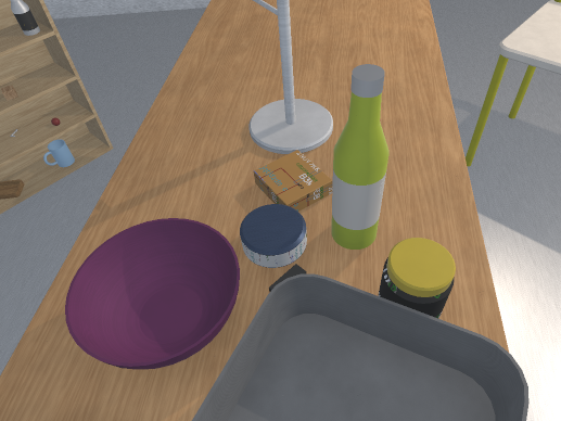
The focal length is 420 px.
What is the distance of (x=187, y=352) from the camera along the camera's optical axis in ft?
1.297

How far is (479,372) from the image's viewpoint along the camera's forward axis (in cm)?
40.5

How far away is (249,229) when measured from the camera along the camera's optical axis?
21.05 inches

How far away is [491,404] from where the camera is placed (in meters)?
0.401

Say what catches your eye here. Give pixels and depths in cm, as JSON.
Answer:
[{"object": "bottle", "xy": [360, 163], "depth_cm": 44.0}, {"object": "bowl", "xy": [153, 294], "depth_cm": 51.6}, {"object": "box", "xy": [293, 181], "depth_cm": 60.0}, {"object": "can", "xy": [273, 235], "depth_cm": 52.4}]

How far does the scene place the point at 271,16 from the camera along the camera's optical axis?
40.47 inches

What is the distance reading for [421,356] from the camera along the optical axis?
0.439 m

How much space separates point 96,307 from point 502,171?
59.16 inches

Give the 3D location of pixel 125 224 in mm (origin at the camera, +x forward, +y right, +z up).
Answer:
(605, -220, -20)

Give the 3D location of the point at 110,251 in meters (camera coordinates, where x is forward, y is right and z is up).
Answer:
(0.497, -0.198, -0.048)

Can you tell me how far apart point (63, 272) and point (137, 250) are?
0.119m

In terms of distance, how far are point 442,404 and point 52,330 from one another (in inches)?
17.25

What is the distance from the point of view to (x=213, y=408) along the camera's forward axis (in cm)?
36.7

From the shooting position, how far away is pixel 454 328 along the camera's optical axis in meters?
0.378

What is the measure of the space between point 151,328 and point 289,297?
167 mm
